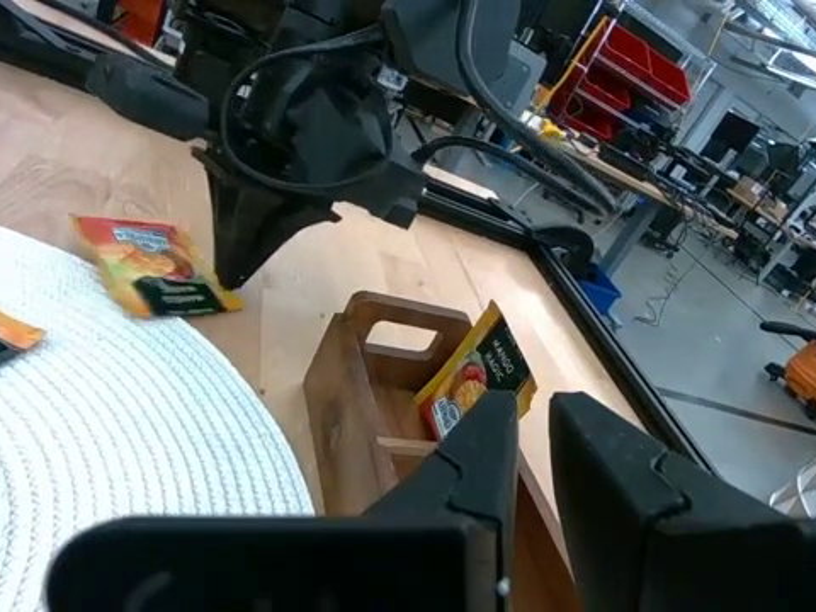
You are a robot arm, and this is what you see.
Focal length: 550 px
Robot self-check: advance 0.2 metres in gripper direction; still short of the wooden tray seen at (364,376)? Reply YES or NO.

NO

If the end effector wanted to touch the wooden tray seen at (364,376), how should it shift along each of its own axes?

left 63 millimetres; down 60 millimetres; forward 125 millimetres

